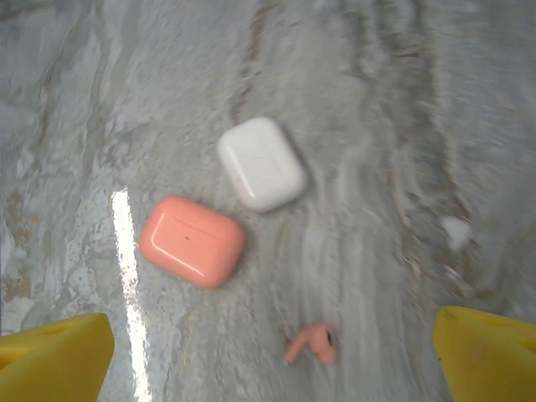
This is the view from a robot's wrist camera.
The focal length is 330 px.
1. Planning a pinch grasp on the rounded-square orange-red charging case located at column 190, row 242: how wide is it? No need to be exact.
59 mm
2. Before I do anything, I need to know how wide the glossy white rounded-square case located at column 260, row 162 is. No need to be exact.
45 mm
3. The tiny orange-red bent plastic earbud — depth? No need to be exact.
185 mm
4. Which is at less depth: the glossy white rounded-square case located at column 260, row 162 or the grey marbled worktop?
The glossy white rounded-square case
